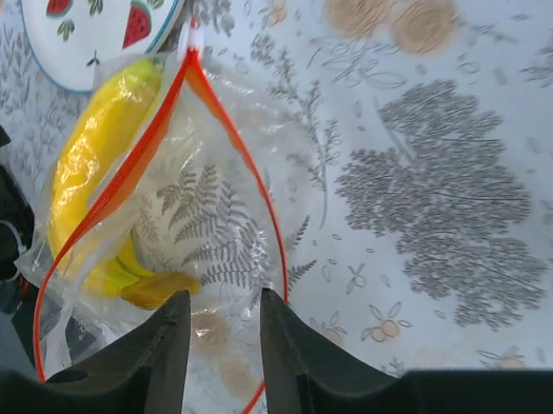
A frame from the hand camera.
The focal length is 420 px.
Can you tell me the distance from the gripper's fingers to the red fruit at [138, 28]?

around 0.257 m

